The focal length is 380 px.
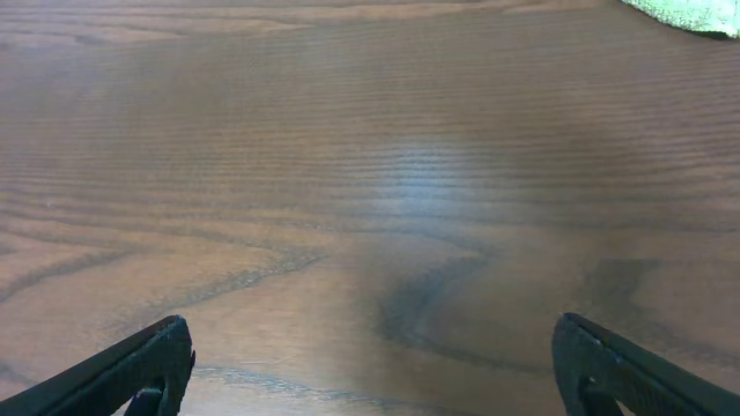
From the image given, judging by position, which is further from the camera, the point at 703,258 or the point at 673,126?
the point at 673,126

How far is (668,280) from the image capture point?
16.8cm

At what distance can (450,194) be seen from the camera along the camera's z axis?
0.201m

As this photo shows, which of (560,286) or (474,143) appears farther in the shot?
(474,143)

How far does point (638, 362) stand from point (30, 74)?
41.2 centimetres

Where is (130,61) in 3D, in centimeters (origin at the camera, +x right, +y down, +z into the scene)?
(-18.2, -11.1, 28.6)

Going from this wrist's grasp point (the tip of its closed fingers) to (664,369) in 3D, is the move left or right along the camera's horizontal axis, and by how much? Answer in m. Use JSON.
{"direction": "right", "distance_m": 0.052}

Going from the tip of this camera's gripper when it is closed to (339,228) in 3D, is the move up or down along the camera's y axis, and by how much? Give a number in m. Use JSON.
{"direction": "up", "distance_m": 0.023}

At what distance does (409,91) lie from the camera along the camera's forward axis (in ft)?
0.776

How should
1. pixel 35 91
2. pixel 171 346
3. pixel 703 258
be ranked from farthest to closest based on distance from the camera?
pixel 35 91 → pixel 703 258 → pixel 171 346

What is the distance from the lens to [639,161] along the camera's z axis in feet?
0.641

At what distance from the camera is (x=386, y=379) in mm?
166

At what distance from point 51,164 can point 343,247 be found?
0.700ft

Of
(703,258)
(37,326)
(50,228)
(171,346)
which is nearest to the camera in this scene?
(171,346)

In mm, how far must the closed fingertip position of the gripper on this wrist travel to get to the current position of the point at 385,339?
83

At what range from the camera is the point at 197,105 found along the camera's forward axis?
256 millimetres

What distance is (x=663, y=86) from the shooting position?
214 millimetres

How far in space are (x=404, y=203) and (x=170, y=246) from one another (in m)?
0.133

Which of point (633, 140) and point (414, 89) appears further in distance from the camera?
point (414, 89)

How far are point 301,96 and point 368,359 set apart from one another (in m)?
0.168

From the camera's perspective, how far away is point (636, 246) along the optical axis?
17.6 centimetres

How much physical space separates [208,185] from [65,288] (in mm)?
95

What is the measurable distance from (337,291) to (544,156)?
13.3cm

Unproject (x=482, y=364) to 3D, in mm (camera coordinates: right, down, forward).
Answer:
(51, 69, 163)

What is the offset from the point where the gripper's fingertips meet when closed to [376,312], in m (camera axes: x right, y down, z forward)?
(0.005, 0.016, 0.084)

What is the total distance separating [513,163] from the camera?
8.06 inches

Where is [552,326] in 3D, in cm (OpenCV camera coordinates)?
(8.3, 5.4, 16.6)
